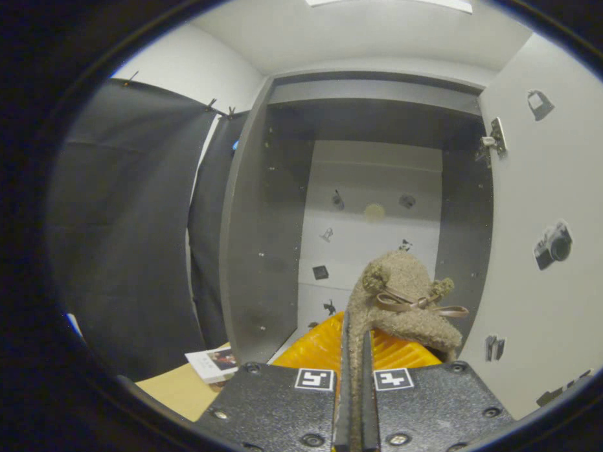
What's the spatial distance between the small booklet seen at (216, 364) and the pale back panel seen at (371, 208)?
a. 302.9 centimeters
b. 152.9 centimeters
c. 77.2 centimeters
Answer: c
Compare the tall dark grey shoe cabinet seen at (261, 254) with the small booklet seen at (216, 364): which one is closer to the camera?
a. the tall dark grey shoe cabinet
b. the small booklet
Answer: a
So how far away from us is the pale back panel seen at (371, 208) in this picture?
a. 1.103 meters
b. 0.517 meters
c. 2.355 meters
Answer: b
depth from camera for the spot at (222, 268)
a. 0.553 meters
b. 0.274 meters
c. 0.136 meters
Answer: b
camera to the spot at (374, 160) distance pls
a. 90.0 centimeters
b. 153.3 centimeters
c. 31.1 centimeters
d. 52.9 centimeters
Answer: d
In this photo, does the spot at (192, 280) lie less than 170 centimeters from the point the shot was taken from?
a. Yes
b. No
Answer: a
